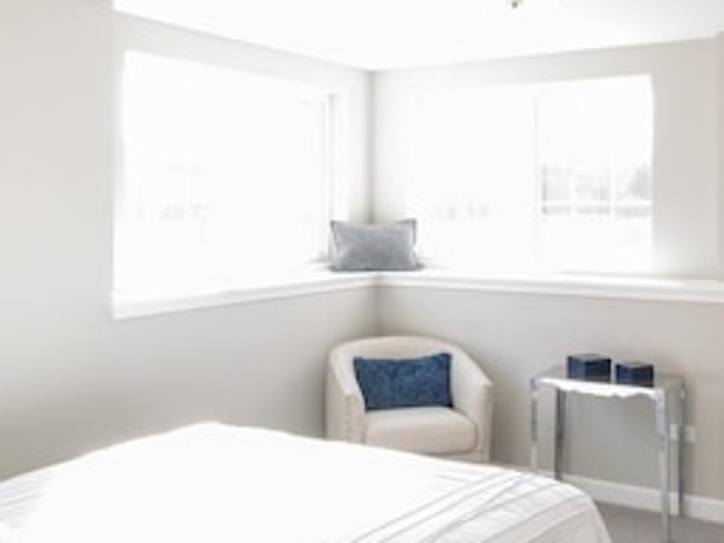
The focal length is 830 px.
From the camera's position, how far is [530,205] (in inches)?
186

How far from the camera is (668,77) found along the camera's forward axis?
4113 millimetres

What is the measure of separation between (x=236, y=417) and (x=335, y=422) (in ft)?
1.56

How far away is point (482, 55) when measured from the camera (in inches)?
180

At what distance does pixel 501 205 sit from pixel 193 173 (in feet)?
5.70

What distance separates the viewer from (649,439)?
4.08 m

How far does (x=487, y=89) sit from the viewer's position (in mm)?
4756

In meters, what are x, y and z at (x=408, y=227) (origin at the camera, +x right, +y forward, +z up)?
(0.30, 4.98, 0.27)

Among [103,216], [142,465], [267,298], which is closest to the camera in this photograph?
[142,465]

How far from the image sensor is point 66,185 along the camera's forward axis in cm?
347

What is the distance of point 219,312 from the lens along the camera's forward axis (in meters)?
4.11

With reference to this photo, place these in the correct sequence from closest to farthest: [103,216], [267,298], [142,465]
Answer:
[142,465] → [103,216] → [267,298]

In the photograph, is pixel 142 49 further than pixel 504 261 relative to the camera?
No

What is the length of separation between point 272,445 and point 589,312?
1.98 m

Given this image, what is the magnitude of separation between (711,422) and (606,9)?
2040 millimetres

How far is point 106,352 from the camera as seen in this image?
3.66 meters

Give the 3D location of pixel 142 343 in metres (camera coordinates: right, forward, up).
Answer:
(-0.90, 3.79, -0.30)

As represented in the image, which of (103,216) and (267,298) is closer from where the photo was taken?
(103,216)

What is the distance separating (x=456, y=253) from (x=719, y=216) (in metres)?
1.66

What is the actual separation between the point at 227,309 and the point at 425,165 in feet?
5.31

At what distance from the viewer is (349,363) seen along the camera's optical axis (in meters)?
4.39

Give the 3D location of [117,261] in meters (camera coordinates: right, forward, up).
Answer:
(-1.06, 3.97, 0.06)
